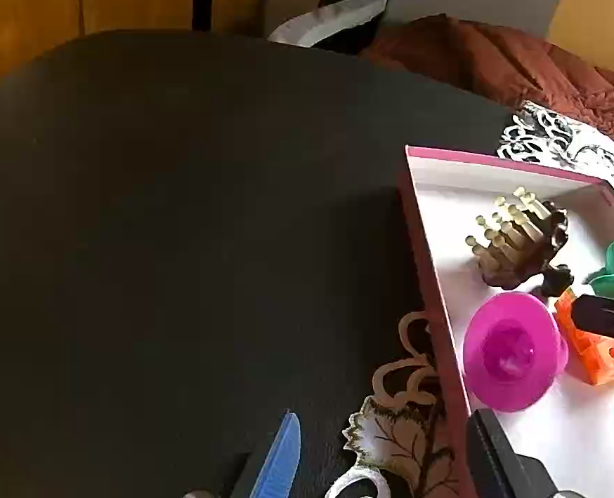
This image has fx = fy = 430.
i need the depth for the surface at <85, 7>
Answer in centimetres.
approx. 71.3cm
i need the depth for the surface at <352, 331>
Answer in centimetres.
approx. 22.4cm
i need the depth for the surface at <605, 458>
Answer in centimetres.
approx. 16.5cm
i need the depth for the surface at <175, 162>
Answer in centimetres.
approx. 32.9cm
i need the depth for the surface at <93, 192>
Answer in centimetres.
approx. 30.1cm
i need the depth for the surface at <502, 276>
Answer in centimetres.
approx. 22.2cm
